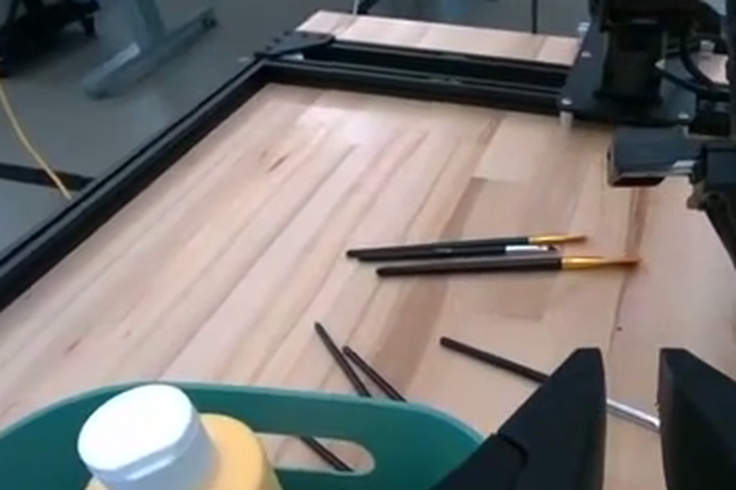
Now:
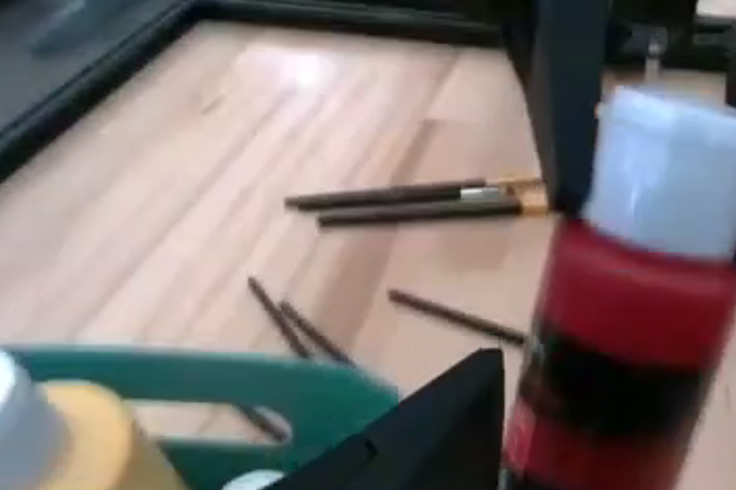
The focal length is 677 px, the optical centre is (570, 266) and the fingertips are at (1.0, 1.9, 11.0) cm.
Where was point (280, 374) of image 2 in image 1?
[366, 410]
